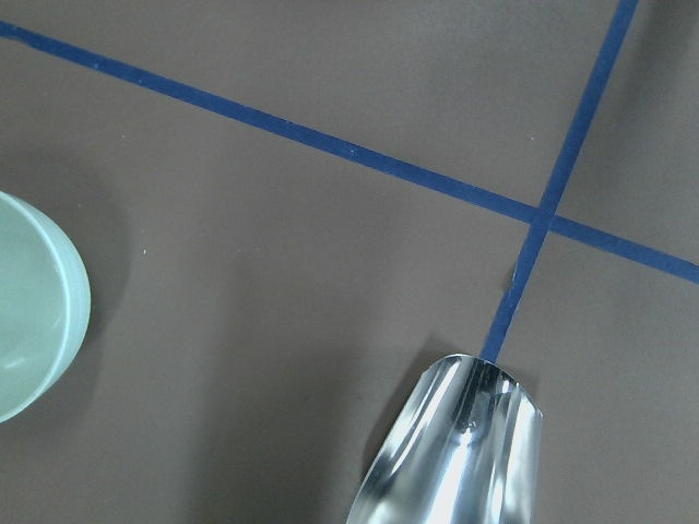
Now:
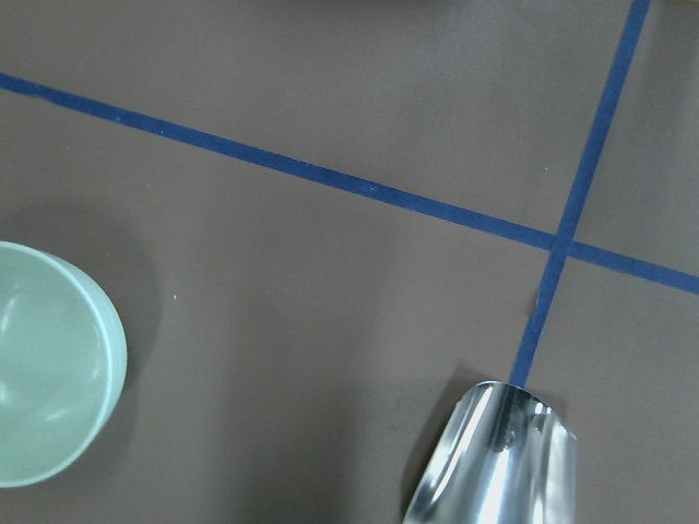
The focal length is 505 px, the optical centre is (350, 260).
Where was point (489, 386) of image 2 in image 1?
[457, 359]
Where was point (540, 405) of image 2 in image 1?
[507, 381]
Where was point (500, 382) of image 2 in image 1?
[469, 356]
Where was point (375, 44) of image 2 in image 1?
[363, 0]
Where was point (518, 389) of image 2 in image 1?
[487, 363]
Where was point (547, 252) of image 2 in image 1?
[528, 226]
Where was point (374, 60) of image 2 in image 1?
[361, 17]
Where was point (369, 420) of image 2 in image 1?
[335, 388]
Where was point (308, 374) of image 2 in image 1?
[276, 338]
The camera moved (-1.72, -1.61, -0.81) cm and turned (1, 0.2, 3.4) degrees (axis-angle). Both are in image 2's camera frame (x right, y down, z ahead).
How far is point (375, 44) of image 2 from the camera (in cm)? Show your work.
Same point in image 1: (363, 0)
Lens distortion: small
Corrected for the turn = (363, 0) rotated by (-1, -0.2, -3.4) degrees = (346, 11)
Parallax in y = 11 - 44 = -33 px
Pixels from centre = 11 - 260 = -249 px
Depth = (focal length · move down - pixels from centre · move ahead) / parallax = (505 · (-1.61) - (-249) · (-0.81)) / (-33) = (-813.05 - 201.69) / (-33) = -1014.74 / (-33) = 30.7 cm
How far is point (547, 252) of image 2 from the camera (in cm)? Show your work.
Same point in image 1: (528, 226)
Lens distortion: small
Corrected for the turn = (528, 226) rotated by (-1, -0.2, -3.4) degrees = (524, 224)
Parallax in y = 224 - 252 = -28 px
Pixels from centre = 224 - 260 = -36 px
Depth = (focal length · move down - pixels from centre · move ahead) / parallax = (505 · (-1.61) - (-36) · (-0.81)) / (-28) = (-813.05 - 29.16) / (-28) = -842.21 / (-28) = 30.1 cm
